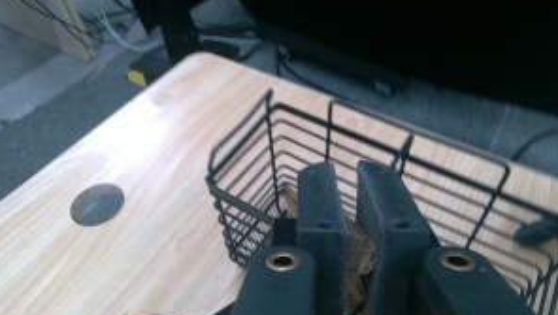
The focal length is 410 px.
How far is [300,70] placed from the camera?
1.545m

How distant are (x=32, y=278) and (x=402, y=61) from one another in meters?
1.112

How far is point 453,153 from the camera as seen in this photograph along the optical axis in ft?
1.339

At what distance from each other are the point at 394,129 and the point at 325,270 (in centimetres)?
39.2

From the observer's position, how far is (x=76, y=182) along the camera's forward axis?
415mm

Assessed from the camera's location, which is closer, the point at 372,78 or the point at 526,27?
the point at 526,27

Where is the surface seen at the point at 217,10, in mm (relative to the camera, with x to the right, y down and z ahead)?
(-250, -607, 1730)

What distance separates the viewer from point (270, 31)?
57.51 inches

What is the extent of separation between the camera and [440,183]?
0.389 meters

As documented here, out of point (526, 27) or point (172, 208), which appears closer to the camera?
point (172, 208)

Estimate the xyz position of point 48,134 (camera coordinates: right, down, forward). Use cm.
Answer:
(-73.4, -7.1, 134.6)

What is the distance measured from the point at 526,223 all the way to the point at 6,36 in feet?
6.646

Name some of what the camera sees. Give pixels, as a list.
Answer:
- black wire basket [430,182]
- brown chopstick [362,263]

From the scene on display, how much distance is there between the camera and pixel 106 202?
0.397 meters

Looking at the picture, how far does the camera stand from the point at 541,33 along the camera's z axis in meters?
0.937

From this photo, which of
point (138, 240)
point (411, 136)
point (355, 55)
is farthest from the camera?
point (355, 55)

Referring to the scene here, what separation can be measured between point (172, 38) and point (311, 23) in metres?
0.493

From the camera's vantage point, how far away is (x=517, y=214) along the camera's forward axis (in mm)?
361
